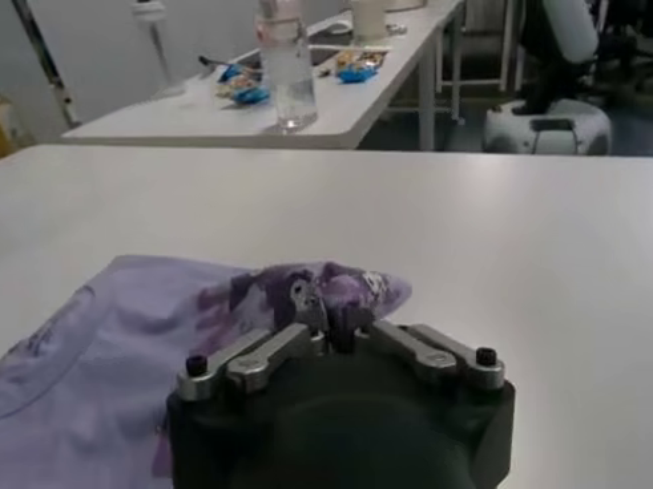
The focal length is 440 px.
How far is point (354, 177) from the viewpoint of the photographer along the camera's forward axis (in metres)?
0.532

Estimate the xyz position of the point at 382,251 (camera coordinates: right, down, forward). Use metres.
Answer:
(0.051, 0.007, 0.396)

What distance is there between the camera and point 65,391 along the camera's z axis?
305 millimetres

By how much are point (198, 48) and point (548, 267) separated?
7.678 ft

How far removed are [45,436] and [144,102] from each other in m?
0.922

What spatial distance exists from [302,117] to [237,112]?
193mm

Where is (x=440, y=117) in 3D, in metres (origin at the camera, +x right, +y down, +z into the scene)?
(0.805, -0.890, 3.071)

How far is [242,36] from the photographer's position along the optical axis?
2.602 m

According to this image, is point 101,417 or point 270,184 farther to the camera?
point 270,184

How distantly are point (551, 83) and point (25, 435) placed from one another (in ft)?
7.597

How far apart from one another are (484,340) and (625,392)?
84 millimetres

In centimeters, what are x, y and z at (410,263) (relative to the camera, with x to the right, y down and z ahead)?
(7.2, 1.7, 37.5)

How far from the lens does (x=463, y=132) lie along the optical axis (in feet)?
9.192

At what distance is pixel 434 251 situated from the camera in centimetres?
38.5

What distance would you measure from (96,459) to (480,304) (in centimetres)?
26.8

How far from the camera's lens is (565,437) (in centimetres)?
23.0

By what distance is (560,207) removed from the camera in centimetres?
41.6

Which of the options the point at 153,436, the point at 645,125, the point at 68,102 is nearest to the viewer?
the point at 153,436

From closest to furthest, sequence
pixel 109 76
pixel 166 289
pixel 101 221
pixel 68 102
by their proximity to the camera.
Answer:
pixel 166 289
pixel 101 221
pixel 68 102
pixel 109 76

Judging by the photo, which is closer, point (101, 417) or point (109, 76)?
point (101, 417)

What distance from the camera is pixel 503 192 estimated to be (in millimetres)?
456

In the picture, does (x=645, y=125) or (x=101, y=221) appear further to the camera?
(x=645, y=125)

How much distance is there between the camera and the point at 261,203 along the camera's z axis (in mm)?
509
